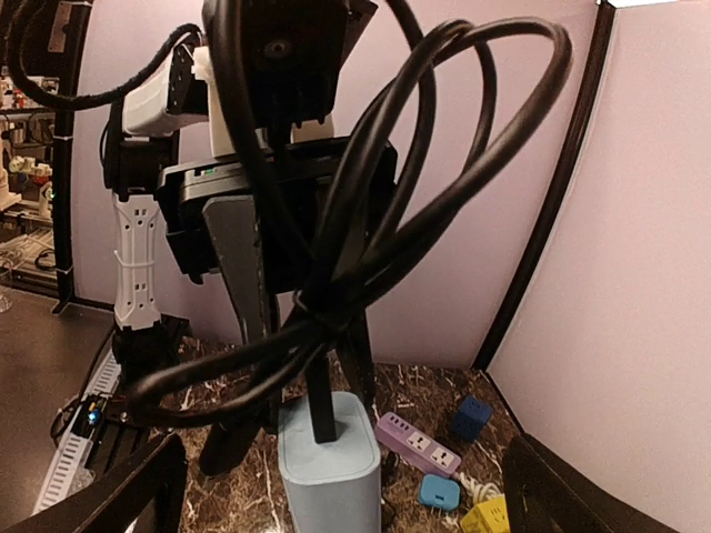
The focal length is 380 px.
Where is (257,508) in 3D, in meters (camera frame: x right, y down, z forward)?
(-0.120, 0.327, 0.439)

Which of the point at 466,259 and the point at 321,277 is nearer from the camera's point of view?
the point at 321,277

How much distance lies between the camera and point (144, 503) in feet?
0.231

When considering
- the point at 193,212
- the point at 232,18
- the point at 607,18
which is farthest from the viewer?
the point at 607,18

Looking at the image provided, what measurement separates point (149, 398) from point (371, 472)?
2.31 inches

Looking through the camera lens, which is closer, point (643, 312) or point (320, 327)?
point (320, 327)

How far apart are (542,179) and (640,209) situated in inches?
10.10

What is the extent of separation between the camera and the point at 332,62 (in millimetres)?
95

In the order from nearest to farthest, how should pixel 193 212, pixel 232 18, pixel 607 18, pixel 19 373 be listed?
pixel 232 18, pixel 193 212, pixel 19 373, pixel 607 18

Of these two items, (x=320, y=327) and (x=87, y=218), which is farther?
(x=87, y=218)

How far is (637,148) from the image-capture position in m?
0.552

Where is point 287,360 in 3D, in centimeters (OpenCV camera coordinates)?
(-1.4, 2.2, 8.7)

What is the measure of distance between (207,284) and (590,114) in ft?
2.993

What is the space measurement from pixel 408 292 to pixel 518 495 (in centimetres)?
74.4

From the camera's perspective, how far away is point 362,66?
1.994 ft

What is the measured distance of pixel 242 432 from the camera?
0.322 feet

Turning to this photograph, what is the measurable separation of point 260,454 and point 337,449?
50.5 centimetres

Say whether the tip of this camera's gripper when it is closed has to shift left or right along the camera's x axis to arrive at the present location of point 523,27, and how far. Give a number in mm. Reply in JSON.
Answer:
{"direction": "right", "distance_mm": 42}

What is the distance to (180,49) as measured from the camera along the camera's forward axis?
0.202 m

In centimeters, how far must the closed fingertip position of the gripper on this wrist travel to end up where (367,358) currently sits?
3.5

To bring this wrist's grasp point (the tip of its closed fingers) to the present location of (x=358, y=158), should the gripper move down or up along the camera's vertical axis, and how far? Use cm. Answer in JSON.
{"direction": "up", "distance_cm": 7.7}

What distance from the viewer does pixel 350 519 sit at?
0.091 m

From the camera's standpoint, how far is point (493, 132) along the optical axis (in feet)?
2.298

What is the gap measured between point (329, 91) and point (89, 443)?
57.9 cm

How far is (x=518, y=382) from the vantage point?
0.788 m

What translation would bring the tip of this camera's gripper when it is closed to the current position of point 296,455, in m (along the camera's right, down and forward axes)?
(-0.014, -0.001, 0.001)

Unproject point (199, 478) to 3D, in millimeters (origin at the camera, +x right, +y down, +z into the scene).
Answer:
(-205, 296, 455)
